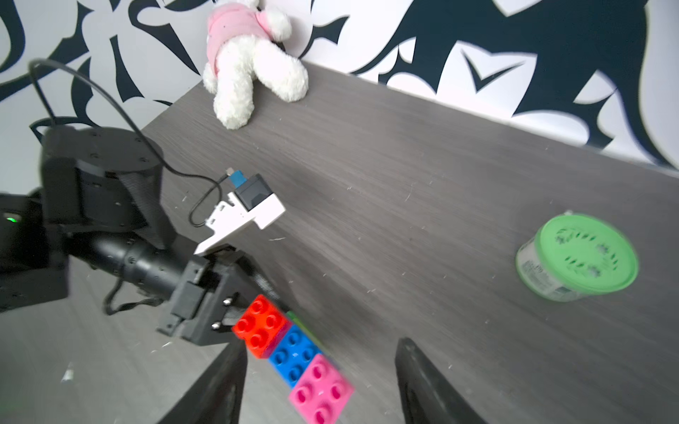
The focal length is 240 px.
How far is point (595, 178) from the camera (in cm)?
29.8
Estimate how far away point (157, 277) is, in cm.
21.2
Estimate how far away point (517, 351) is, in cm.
22.6
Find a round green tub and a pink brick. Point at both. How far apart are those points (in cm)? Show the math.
Round green tub: at (580, 253), depth ~ 21.1 cm
Pink brick: at (320, 389), depth ~ 15.4 cm
Offset in the image plane ~ 24.1 cm
Depth offset = 21.1 - 15.4 = 5.7 cm
Straight-line distance = sqrt(offset in the image plane**2 + depth offset**2) = sqrt(24.1**2 + 5.7**2) = 24.8 cm
